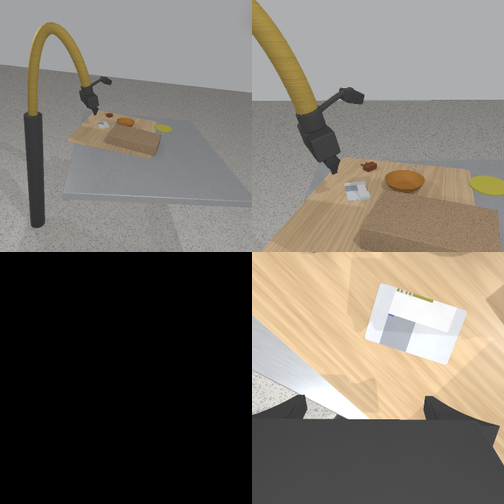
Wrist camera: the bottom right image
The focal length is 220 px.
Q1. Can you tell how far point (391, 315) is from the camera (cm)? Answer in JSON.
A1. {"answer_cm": 20.9}

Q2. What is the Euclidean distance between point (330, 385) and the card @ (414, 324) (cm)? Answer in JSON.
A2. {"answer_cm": 10.6}

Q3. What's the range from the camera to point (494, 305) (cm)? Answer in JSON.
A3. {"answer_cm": 20.1}

